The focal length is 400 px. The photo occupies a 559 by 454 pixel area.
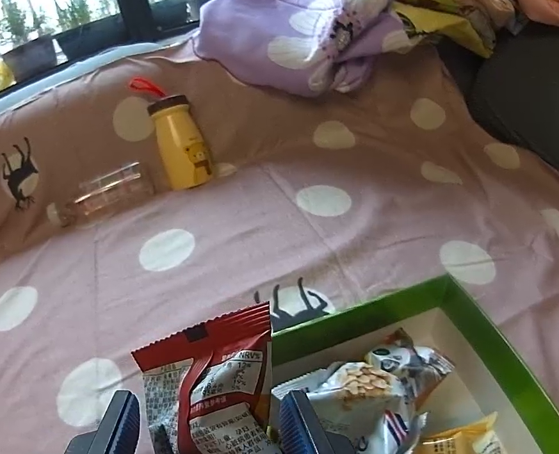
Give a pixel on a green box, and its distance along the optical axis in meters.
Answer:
(521, 371), 0.210 meters

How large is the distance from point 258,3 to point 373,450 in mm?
639

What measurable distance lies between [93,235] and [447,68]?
685 mm

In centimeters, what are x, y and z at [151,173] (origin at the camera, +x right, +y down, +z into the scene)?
(-18.8, -8.4, 56.9)

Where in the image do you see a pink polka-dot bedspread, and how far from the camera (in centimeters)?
[212,232], 46.0 centimeters

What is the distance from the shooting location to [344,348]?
11.02 inches

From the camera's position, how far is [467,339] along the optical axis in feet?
0.878

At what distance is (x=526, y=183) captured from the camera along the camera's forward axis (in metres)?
0.522

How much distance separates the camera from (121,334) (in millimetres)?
350

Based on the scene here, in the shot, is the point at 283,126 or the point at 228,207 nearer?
the point at 228,207

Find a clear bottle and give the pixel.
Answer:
(109, 197)

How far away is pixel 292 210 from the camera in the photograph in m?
0.480

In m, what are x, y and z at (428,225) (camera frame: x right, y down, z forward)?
(0.179, -0.008, 0.451)

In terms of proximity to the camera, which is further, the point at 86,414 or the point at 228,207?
the point at 228,207

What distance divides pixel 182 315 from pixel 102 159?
32.5 cm

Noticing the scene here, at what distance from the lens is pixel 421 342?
0.995ft

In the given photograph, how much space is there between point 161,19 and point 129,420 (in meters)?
1.300

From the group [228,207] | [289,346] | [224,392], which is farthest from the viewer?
[228,207]

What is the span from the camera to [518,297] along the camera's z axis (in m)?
0.352

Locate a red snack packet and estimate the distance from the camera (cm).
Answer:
(218, 405), 10.3 cm

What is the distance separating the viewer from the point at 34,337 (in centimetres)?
35.5

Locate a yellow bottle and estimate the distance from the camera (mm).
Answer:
[183, 143], 548 mm
